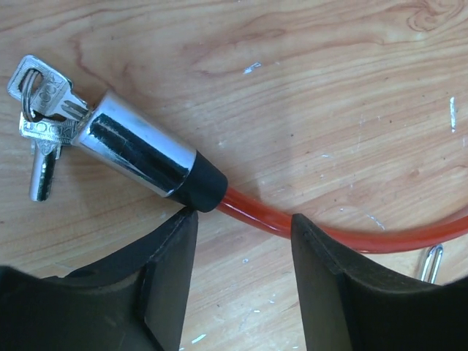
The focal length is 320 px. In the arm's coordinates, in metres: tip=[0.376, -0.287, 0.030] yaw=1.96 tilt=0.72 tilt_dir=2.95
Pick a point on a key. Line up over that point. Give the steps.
Key: at (55, 100)
Spot straight below the gripper: (235, 211)
Gap right in the picture: about -0.071 m
Gap up in the picture: about 0.054 m
Picture right, in the arm's axes = (cos(yaw), sin(yaw)) = (cos(1.96), sin(1.96)) = (-0.379, 0.925)
Picture up, in the arm's axes = (-sin(yaw), cos(yaw)) = (-0.925, -0.379)
Move = gap right * picture right + gap up * picture up = -0.071 * (-0.379, 0.925) + 0.054 * (-0.925, -0.379) = (-0.023, -0.086) m
Target = tip + move = (0.376, -0.287) + (-0.023, -0.086) = (0.353, -0.373) m
Distance to move = sqrt((-0.023)^2 + (-0.086)^2) = 0.089 m
Lined up before the move (within 0.02 m)? 0.089 >= 0.02, so no
